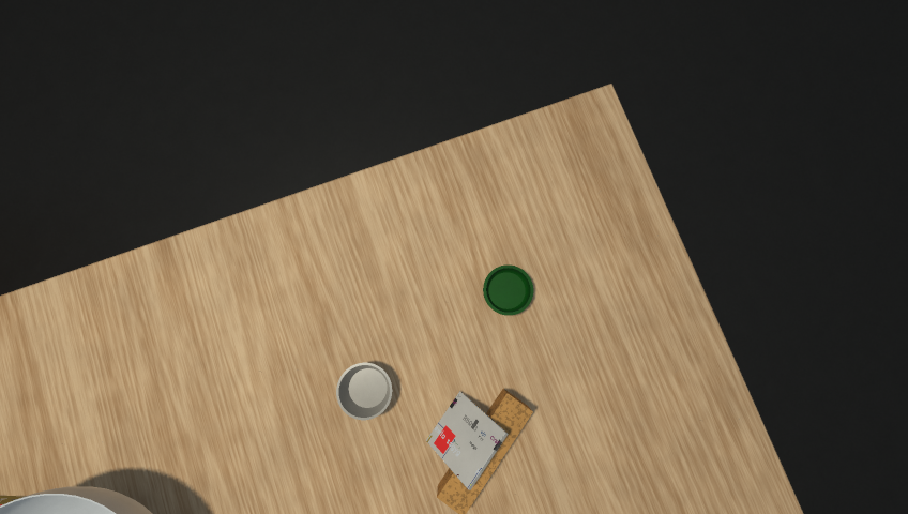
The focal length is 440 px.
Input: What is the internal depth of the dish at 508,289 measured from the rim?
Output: 0.013 m
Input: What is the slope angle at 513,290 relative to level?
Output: 0°
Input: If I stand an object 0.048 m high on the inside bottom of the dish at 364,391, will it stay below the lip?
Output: no
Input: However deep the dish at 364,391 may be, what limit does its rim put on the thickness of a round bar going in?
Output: 0.055 m
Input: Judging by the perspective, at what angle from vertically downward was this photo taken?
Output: 8°
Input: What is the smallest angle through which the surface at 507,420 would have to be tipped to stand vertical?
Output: 90°
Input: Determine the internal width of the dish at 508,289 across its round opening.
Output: 0.051 m
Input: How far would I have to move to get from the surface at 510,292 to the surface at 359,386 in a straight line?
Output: 0.204 m
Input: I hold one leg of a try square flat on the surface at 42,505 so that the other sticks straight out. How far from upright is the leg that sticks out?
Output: 57°
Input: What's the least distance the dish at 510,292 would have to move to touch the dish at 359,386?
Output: 0.136 m
